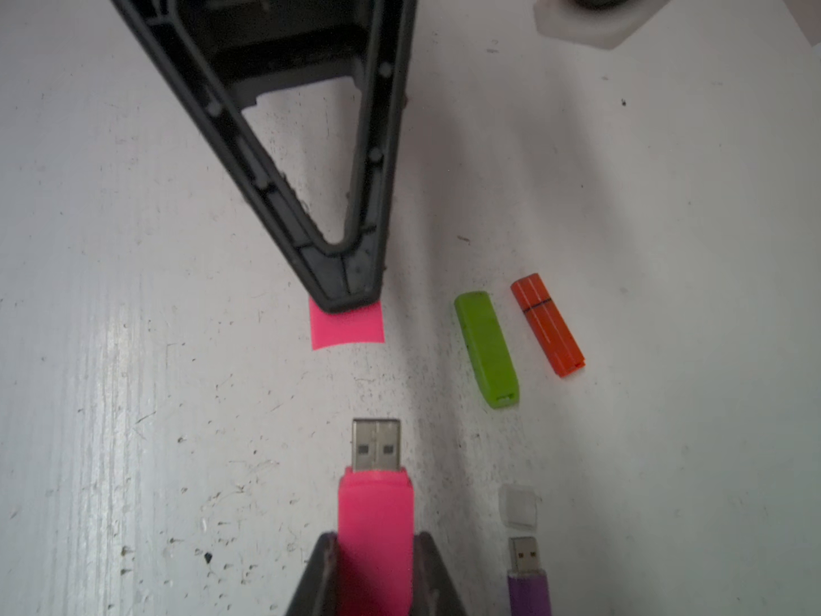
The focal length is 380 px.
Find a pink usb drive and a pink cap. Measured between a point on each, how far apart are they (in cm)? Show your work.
Pink usb drive: pixel (375, 511), depth ≈ 9.1 cm
Pink cap: pixel (347, 328), depth ≈ 9.5 cm
Offset in the image plane ≈ 4.1 cm
Depth offset = 9.5 − 9.1 = 0.4 cm
Distance = √(offset in the image plane² + depth offset²) = √(4.1² + 0.4²) = 4.1 cm
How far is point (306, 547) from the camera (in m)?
0.163
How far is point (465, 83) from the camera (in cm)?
26.8
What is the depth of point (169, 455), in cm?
16.4
